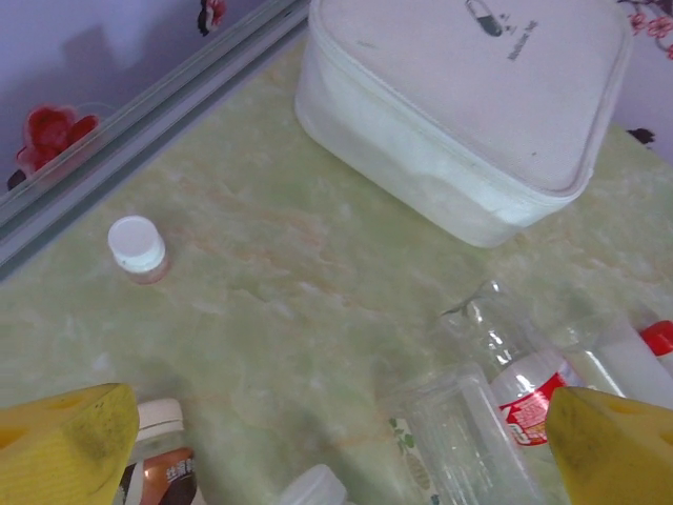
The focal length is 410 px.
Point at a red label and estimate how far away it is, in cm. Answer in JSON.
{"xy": [527, 412], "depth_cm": 25.6}
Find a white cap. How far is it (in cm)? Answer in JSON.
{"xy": [137, 244], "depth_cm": 22.4}
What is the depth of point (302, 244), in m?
0.31
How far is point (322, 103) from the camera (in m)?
0.30
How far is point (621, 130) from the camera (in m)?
0.46
